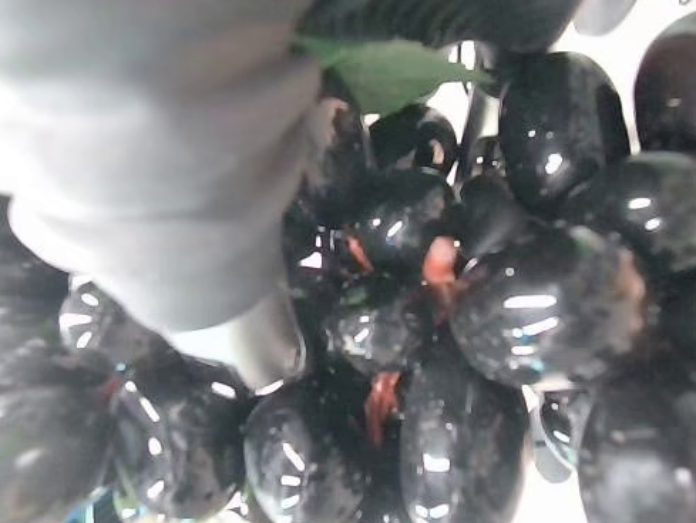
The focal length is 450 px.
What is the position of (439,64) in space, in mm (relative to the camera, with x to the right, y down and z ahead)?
(18, -38, 91)

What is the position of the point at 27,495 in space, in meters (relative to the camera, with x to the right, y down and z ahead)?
(-0.047, 0.034, 0.063)

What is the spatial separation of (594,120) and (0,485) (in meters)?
0.106

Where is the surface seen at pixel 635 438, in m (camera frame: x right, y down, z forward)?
(0.038, 0.024, 0.059)

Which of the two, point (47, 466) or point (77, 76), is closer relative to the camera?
point (77, 76)

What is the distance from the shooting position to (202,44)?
0.041 meters

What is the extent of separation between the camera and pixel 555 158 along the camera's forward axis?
0.075m

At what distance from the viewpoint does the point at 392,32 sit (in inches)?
2.53

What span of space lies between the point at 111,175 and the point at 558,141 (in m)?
0.066

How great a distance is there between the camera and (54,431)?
6.8 cm

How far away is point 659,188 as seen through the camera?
64 millimetres

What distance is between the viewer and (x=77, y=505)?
2.73 inches

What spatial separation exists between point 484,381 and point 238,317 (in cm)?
3.9

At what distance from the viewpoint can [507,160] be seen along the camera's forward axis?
0.268ft

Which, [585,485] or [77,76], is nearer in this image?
[77,76]

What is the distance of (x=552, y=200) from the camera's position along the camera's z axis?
3.02 inches

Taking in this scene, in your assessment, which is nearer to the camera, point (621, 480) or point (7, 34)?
point (7, 34)

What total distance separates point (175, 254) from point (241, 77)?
2.1 centimetres

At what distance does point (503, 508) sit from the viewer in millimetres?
69

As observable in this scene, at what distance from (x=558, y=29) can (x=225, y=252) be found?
0.201ft
